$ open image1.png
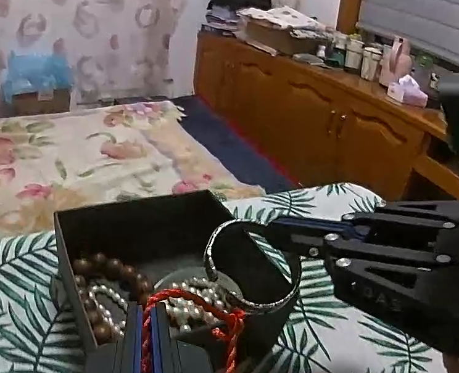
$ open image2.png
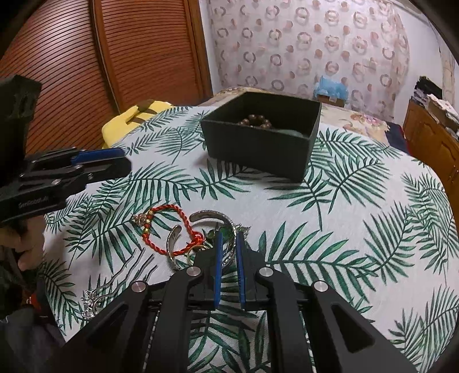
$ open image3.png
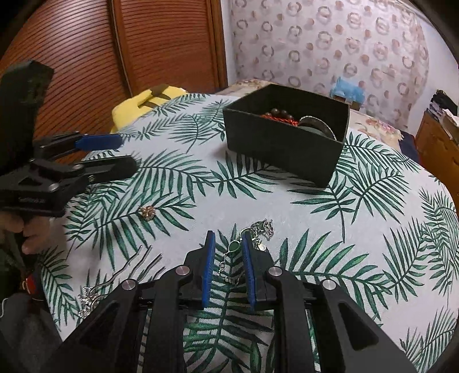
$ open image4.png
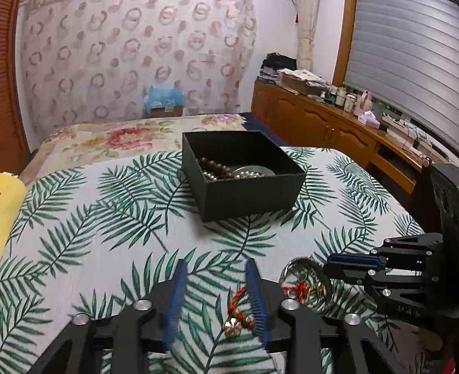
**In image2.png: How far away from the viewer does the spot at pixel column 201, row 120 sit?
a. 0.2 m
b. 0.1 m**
a

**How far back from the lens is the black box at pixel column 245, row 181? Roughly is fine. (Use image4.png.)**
0.2 m

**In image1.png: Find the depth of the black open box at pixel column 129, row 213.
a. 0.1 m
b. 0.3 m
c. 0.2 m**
b

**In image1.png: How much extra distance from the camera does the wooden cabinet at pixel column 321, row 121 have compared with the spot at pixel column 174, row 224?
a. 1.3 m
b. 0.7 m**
a

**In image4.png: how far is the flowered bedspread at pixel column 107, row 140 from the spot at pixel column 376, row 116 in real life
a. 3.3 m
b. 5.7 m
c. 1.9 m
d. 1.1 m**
c

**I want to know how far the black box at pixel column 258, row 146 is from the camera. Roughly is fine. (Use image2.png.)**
0.2 m

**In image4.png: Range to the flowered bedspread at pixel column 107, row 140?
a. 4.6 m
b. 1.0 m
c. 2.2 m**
b

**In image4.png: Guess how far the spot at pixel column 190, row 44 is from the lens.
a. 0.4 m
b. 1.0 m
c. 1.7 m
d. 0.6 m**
c

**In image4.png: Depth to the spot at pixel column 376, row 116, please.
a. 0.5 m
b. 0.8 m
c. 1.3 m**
c

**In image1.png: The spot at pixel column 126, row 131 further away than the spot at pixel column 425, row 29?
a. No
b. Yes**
a

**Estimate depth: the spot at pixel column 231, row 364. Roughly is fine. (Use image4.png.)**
0.1 m

